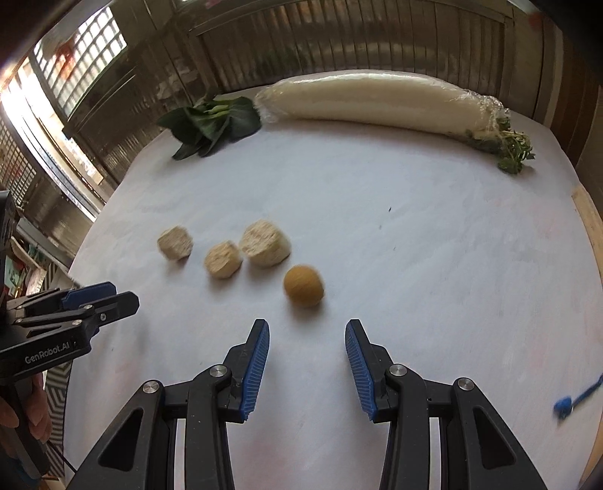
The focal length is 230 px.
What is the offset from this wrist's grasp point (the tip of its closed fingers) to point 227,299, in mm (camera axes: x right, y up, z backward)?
(-55, 14, -30)

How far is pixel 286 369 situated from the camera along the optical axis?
127 millimetres

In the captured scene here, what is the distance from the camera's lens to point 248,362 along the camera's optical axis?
8.4 cm

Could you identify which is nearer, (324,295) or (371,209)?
(324,295)

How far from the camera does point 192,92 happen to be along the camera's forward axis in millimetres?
406

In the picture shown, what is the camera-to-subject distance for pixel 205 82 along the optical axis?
37.8 cm

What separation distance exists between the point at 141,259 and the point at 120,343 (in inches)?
3.62

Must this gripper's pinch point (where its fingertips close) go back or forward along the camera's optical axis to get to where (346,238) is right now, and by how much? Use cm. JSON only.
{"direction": "forward", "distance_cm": 3.2}

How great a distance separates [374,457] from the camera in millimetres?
91

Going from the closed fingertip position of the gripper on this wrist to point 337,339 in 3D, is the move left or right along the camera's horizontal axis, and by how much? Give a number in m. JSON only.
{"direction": "right", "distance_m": 0.019}

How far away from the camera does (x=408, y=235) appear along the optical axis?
0.495ft

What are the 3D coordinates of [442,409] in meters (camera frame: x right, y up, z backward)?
(0.050, -0.051, -0.061)

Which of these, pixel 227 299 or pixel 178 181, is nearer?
pixel 227 299

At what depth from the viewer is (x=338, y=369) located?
121 millimetres

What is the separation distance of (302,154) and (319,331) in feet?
0.59

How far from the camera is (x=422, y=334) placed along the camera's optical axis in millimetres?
118

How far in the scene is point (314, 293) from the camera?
131mm

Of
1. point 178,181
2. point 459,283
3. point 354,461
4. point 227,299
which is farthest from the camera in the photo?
point 178,181

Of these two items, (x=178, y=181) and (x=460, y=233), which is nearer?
(x=460, y=233)

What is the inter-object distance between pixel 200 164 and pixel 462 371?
348 millimetres

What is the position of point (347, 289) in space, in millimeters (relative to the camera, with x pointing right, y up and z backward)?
(27, -14, -143)

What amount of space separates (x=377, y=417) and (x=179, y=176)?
33.5cm

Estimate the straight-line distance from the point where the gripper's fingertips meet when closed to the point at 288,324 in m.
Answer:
0.02

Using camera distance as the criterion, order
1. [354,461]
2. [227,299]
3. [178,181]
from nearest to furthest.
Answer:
[354,461] → [227,299] → [178,181]

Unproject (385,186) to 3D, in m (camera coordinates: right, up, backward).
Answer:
(0.068, 0.067, -0.177)

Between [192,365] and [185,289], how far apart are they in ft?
0.20

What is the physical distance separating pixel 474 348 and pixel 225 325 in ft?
0.53
